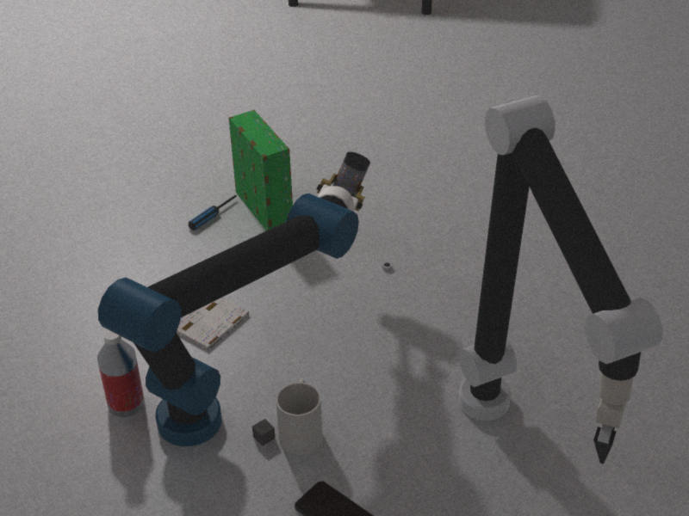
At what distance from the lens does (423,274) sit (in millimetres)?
2397

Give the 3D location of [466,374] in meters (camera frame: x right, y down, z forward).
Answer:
(0.218, 0.208, 2.061)

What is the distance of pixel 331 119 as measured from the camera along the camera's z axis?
2837 mm

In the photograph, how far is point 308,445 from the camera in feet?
6.651

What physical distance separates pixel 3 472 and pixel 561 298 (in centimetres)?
112.2

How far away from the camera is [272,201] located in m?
2.457

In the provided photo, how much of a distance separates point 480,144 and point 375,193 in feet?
1.035

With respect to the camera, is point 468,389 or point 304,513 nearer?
point 304,513

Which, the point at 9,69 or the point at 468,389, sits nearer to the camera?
the point at 468,389

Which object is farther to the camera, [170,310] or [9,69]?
[9,69]

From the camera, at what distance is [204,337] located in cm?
225.2

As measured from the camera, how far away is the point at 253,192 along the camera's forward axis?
2504 millimetres

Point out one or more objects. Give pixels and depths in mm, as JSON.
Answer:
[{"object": "screwdriver", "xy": [207, 215], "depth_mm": 2528}]

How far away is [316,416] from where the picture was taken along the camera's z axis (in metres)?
1.997

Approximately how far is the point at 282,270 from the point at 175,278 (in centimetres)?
56.9

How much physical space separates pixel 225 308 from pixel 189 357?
35.3cm

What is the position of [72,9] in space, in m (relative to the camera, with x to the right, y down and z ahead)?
(-0.773, -0.709, 3.285)

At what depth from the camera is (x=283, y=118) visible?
2846 mm
